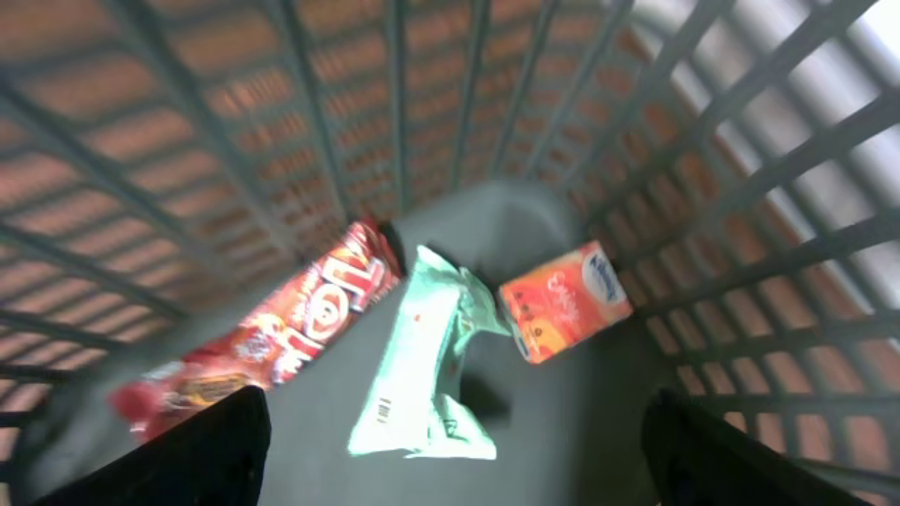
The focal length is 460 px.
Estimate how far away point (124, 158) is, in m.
0.150
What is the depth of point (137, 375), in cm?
26.5
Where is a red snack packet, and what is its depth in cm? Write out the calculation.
Location: (260, 353)
Edge pixels: (136, 432), (391, 252)
Apparent size = √((391 - 136)² + (432 - 252)²) = 312 px
True size ≈ 16.8 cm
Distance from the camera = focal length · true size / apparent size = 460 · 16.8 / 312 = 24.8 cm
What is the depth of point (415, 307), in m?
0.266
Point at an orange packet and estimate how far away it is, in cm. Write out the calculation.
Location: (567, 300)
Edge pixels: (516, 326), (614, 277)
Apparent size = √((614 - 516)² + (326 - 277)²) = 110 px
True size ≈ 7.0 cm
Distance from the camera = focal length · true size / apparent size = 460 · 7.0 / 110 = 29.3 cm
